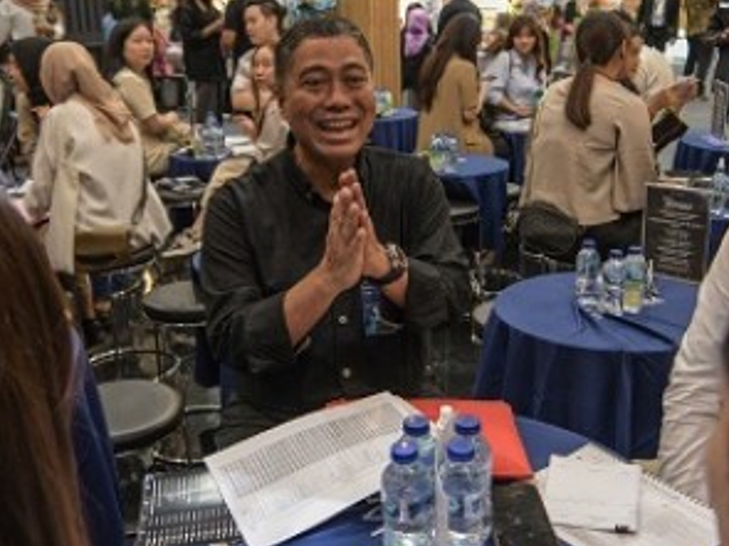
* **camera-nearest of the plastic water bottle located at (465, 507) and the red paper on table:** plastic water bottle
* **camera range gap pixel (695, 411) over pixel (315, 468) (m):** 0.23
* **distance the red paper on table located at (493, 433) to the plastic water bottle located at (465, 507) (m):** 0.22
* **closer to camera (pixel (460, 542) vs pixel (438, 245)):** pixel (460, 542)
